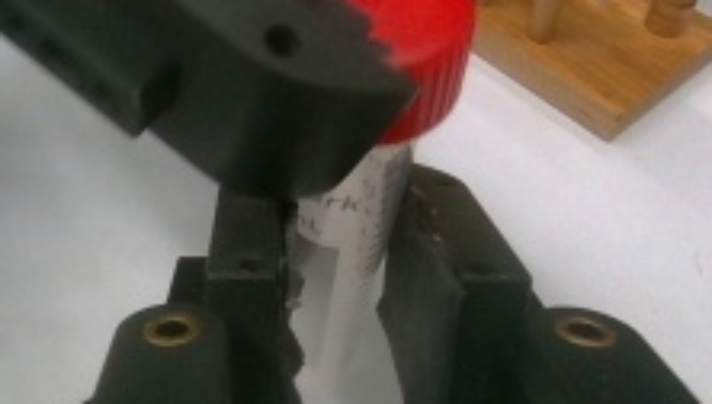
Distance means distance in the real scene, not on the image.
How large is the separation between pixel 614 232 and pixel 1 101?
0.238 meters

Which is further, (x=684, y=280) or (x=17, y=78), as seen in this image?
(x=17, y=78)

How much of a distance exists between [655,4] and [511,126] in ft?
0.228

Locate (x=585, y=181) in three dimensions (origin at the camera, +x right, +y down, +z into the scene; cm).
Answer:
(7.9, -0.7, 25.5)

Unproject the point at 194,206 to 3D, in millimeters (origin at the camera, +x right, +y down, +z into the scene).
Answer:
(-58, 2, 243)

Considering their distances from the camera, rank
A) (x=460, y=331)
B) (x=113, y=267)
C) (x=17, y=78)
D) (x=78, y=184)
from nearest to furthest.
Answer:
(x=460, y=331)
(x=113, y=267)
(x=78, y=184)
(x=17, y=78)

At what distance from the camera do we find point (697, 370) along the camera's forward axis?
0.215 metres

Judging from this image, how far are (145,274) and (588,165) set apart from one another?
0.160m

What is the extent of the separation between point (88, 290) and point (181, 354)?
0.173m

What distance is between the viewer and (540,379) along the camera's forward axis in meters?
0.070

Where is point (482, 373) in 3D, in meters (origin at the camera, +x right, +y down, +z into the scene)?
(0.014, 0.019, 0.079)

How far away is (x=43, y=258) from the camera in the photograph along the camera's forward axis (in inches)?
8.99

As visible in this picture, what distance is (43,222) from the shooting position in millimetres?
237

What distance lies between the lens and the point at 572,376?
6.7 centimetres

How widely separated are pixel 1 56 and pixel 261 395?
0.270 metres

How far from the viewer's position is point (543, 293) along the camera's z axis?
0.228 metres

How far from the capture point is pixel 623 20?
28.1 centimetres

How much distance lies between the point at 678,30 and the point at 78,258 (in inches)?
9.16

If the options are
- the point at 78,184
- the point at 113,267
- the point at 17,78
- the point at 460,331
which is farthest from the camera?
the point at 17,78

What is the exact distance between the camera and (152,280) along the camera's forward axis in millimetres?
225

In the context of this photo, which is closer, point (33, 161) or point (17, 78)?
point (33, 161)

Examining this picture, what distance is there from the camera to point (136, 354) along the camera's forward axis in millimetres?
65

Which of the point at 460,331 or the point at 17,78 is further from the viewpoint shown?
the point at 17,78
